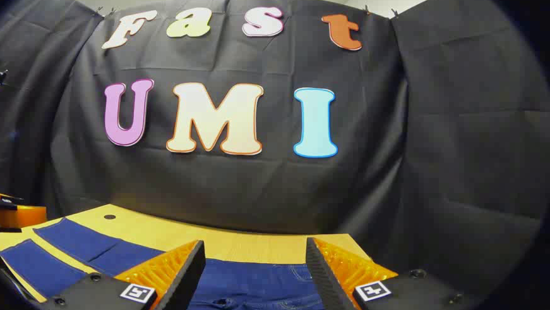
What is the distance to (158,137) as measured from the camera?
67.0 centimetres

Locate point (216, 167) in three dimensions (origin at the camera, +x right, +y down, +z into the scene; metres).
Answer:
(-0.207, 0.053, 0.700)

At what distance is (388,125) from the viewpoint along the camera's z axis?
31.37 inches

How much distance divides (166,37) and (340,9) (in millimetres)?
901

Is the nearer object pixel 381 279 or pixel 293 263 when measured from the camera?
pixel 381 279

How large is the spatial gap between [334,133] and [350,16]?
0.758 meters

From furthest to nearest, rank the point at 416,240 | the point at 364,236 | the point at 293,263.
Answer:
1. the point at 364,236
2. the point at 416,240
3. the point at 293,263

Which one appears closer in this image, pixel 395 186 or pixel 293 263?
pixel 293 263

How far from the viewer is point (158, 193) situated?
0.686 meters

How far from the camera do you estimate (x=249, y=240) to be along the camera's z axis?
62.2 centimetres

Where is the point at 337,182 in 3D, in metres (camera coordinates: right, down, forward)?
(0.243, 0.120, 0.759)

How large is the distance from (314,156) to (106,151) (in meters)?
0.848

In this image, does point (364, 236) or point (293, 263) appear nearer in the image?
point (293, 263)

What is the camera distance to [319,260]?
114 millimetres

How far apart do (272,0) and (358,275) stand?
1.160 metres

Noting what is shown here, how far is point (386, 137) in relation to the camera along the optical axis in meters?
0.792

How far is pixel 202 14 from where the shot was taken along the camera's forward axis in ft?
2.289

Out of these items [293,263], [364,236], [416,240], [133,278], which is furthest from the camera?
[364,236]

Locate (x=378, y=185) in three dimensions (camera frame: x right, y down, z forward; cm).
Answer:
(45.6, 14.9, 80.7)

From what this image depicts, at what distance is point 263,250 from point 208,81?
692 millimetres

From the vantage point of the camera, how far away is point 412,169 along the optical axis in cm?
73.3

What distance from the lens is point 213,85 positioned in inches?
27.33

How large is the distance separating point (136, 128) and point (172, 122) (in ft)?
0.528
